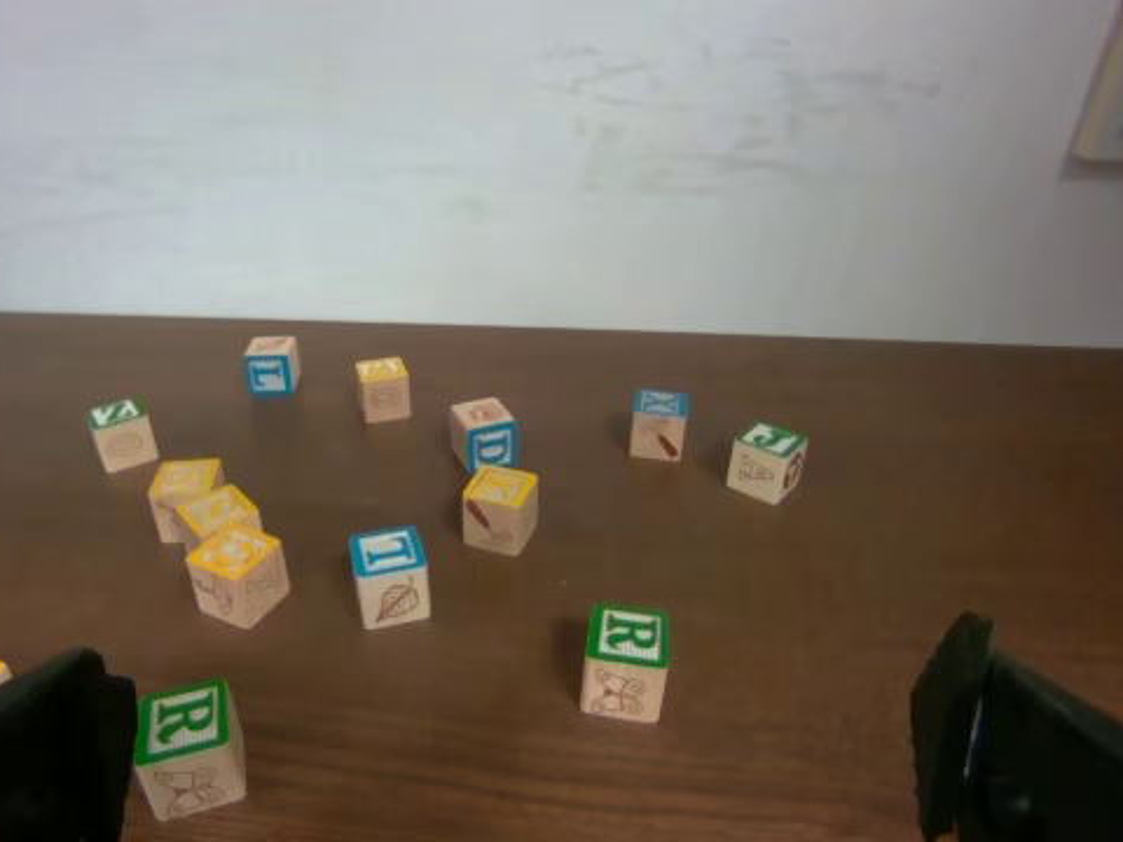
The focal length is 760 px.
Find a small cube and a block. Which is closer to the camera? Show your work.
Small cube: at (768, 447), depth ≈ 41.2 cm
Block: at (623, 642), depth ≈ 28.6 cm
Depths: 28.6 < 41.2
Closer to the camera: block
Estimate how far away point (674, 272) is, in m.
0.592
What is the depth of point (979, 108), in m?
0.515
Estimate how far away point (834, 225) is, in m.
0.563
